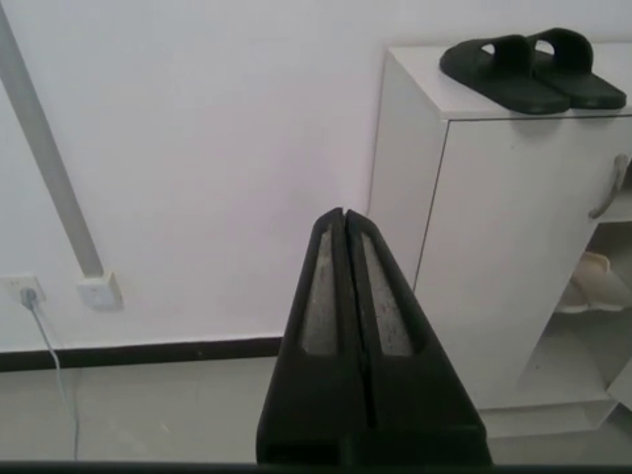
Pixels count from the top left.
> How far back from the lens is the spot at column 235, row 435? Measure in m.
around 0.973 m
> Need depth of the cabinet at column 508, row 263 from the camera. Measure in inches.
around 24.7 in
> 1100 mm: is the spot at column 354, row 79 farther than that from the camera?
nope
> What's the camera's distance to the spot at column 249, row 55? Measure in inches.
around 27.4 in
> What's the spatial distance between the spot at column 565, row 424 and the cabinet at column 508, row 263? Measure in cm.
around 66.6 cm
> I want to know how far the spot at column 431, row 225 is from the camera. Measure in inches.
around 21.9 in
